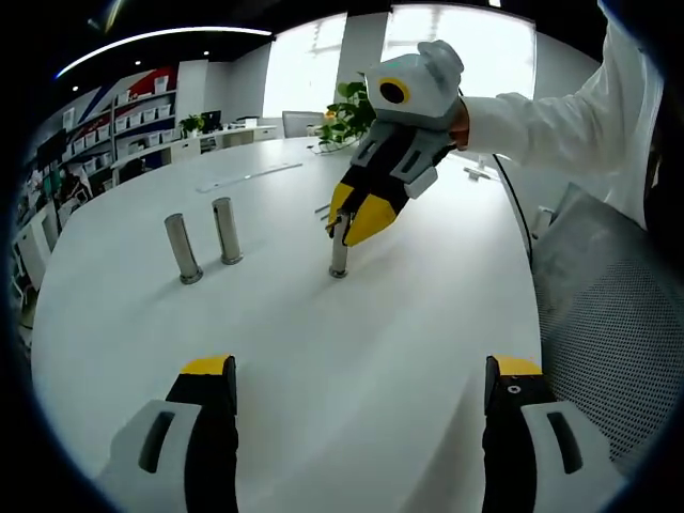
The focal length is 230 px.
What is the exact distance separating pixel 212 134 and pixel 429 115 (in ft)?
10.76

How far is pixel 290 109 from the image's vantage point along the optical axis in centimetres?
297.0

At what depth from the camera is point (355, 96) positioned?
77.8 centimetres

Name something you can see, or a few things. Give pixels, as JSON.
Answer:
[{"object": "grey mesh chair", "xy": [609, 322]}]

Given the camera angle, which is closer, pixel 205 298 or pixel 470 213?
pixel 205 298

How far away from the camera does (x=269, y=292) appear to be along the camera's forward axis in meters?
0.18

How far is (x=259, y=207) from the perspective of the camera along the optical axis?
321mm

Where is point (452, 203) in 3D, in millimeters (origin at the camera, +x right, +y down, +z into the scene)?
(214, -127, 458)

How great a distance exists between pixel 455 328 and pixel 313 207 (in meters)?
0.26

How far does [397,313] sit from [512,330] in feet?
0.40

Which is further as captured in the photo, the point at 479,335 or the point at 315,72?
the point at 315,72

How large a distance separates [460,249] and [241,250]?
0.28m

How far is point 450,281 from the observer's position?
0.744 feet

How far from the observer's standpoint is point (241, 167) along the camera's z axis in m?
0.53

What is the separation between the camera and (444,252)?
0.27m

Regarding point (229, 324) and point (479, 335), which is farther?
point (479, 335)

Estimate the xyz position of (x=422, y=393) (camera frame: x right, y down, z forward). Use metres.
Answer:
(0.044, 0.088, 0.125)

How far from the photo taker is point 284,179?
0.45m
